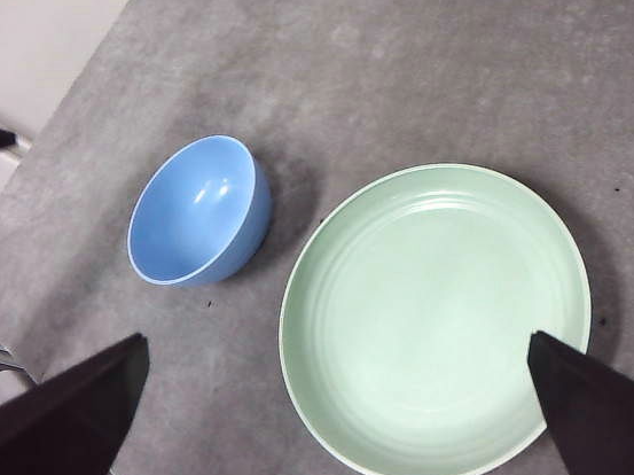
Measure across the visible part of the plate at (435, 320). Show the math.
Actual span ≈ 19.7 cm
Edges: (354, 470), (509, 177)
Apparent span = sqrt((509 - 354)^2 + (470 - 177)^2) = 331 px
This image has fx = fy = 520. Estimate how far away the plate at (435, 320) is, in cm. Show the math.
Distance from the camera = focal length * actual span / apparent span = 520 * 19.7 / 331 = 30.9 cm
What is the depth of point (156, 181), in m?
0.473
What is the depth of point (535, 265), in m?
0.311
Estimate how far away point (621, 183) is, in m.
0.314
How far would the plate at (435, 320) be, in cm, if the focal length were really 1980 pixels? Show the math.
Distance from the camera = focal length * actual span / apparent span = 1980 * 19.7 / 331 = 117.8 cm
